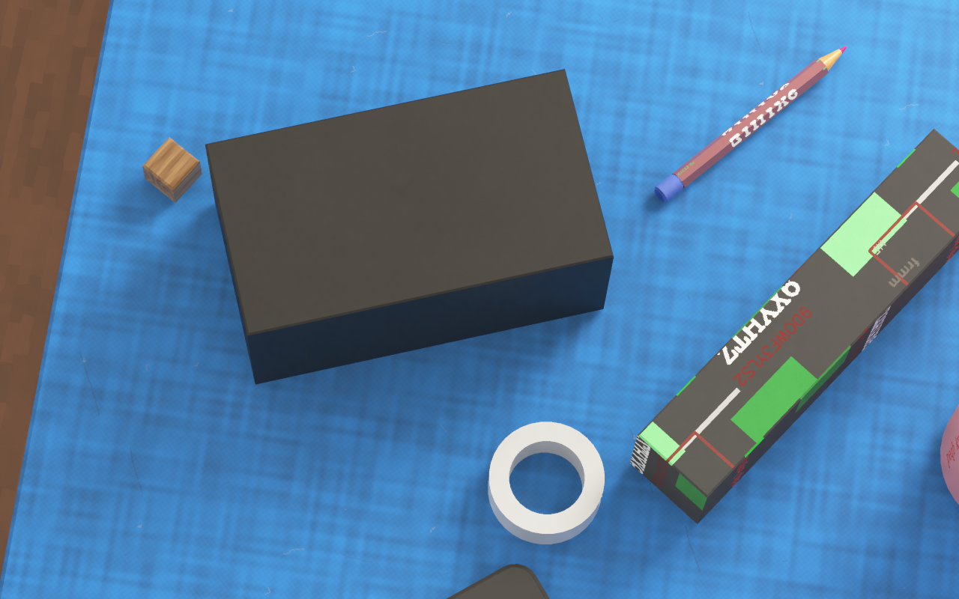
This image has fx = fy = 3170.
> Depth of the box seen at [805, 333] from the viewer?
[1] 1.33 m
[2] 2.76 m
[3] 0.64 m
1
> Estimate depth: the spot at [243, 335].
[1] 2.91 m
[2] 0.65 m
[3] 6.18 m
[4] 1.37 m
4
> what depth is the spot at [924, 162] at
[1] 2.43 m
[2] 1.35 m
2
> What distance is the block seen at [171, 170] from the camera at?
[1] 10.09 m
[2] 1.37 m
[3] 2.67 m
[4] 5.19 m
2
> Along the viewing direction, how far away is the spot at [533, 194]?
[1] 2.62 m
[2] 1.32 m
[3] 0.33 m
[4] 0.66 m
2
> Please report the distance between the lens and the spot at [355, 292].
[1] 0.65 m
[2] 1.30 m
2
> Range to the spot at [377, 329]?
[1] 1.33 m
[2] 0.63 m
1
